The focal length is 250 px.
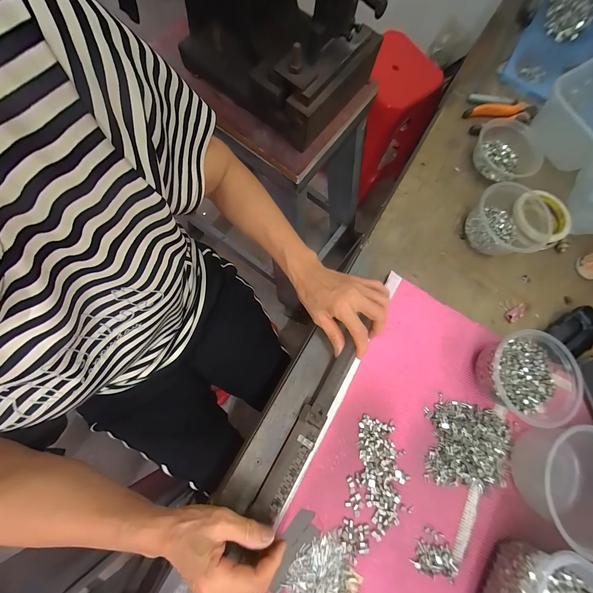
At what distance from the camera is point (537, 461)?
0.329 metres

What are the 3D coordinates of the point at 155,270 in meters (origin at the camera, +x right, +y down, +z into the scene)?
(-0.141, -0.026, 0.253)

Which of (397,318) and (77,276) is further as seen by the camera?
(397,318)

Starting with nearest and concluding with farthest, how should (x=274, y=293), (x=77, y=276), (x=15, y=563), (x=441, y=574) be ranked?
(x=77, y=276)
(x=441, y=574)
(x=15, y=563)
(x=274, y=293)

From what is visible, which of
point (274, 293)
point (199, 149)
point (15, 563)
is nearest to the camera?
point (199, 149)

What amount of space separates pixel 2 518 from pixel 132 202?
1.119 ft

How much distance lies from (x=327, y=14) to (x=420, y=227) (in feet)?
1.347

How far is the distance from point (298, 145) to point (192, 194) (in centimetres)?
27.7

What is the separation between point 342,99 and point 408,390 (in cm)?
51.4

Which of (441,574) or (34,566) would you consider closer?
(441,574)

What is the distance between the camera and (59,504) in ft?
0.875

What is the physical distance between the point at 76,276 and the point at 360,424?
0.349 metres

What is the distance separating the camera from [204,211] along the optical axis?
1.126 m

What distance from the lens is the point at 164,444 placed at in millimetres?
463

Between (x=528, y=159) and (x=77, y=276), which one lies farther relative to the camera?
(x=528, y=159)

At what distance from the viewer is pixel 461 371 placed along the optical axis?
1.229 feet

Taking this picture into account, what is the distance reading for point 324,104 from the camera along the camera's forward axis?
17.07 inches

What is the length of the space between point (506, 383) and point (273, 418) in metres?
0.323

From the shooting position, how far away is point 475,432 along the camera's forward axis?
0.342 meters

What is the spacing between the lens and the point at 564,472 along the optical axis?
1.111 ft

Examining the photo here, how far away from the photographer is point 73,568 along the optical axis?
0.405 metres

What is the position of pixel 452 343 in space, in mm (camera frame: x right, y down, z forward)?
(235, 70, 383)

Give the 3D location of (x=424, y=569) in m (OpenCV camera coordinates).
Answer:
(0.157, 0.333, 0.310)
